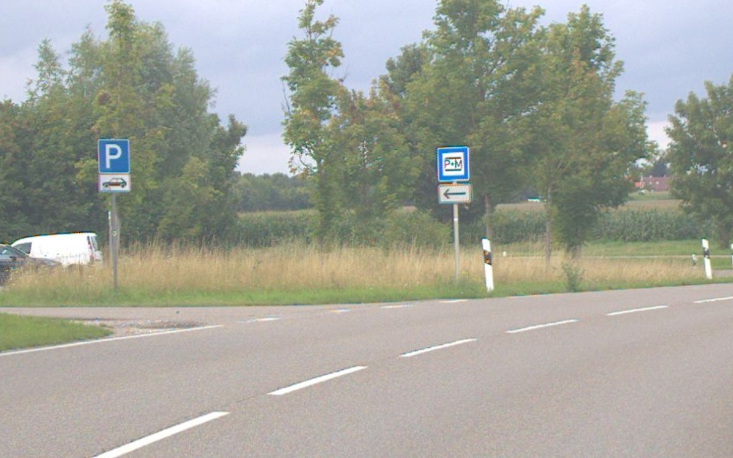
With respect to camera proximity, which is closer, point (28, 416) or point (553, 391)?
point (28, 416)

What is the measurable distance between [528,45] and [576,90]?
154cm

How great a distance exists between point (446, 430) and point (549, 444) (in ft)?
3.68

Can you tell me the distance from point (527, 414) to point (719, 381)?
4811 millimetres

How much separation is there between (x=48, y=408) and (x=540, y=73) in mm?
45107

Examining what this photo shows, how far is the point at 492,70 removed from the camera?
209ft

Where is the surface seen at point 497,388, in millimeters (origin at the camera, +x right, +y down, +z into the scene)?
(1120, 1351, 23421)

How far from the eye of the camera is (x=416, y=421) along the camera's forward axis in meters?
19.7

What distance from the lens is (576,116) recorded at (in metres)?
63.5

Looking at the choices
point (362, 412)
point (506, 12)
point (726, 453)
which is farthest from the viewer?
point (506, 12)

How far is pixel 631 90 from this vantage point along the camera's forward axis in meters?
72.8

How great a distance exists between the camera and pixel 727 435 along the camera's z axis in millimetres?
19197

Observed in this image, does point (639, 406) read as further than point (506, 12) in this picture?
No

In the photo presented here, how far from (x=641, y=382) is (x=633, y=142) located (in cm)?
5331

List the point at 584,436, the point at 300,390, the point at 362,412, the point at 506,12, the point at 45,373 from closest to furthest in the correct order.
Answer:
the point at 584,436, the point at 362,412, the point at 300,390, the point at 45,373, the point at 506,12

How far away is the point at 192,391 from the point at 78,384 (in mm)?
1148

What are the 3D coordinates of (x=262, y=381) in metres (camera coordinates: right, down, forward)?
(-0.90, 1.31, 23.62)

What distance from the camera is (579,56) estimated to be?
77.8 metres

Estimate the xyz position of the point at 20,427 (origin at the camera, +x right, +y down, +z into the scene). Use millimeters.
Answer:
(-2333, 1329, 18359)

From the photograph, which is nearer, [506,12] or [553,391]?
[553,391]

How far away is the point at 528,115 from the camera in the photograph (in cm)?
6587

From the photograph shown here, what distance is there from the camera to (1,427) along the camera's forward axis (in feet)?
60.3

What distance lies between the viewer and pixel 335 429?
1886cm
